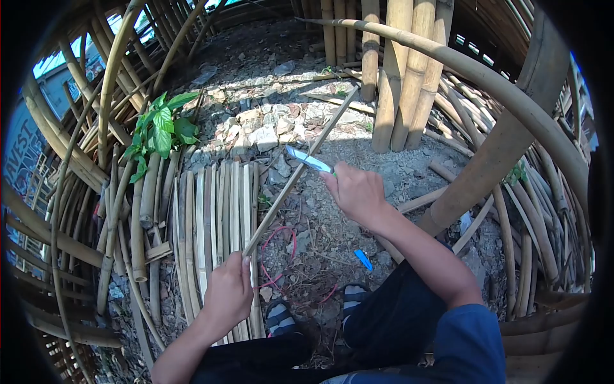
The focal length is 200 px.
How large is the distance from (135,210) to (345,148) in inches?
43.81

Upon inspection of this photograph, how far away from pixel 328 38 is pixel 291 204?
4.250 ft

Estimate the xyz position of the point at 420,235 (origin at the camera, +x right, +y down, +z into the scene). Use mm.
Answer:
(188, 63, 275)

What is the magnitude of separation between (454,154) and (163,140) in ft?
5.240

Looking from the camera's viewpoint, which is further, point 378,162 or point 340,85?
point 340,85

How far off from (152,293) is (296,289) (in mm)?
700

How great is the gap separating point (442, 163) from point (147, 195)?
4.924ft

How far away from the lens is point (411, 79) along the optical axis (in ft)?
1.802

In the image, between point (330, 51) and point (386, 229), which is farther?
point (330, 51)

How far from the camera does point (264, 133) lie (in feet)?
3.391

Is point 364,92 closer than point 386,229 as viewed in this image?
No

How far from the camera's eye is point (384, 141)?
0.836m

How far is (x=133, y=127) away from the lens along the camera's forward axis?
1155mm

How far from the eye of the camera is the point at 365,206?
1.020 feet

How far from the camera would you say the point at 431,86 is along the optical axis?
567mm

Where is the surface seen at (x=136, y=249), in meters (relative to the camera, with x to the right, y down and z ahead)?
(-0.735, 0.231, 0.605)

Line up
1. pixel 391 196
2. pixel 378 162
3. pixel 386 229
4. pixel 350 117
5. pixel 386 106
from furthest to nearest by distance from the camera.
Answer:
pixel 350 117 > pixel 378 162 > pixel 391 196 > pixel 386 106 > pixel 386 229

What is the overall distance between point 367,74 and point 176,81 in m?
1.934

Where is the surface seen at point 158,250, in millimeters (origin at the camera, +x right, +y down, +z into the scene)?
(-641, 238, 674)

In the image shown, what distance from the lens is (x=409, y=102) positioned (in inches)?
25.11

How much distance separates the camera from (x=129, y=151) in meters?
0.789

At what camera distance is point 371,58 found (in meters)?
0.861

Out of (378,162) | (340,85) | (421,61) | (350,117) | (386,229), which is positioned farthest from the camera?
(340,85)
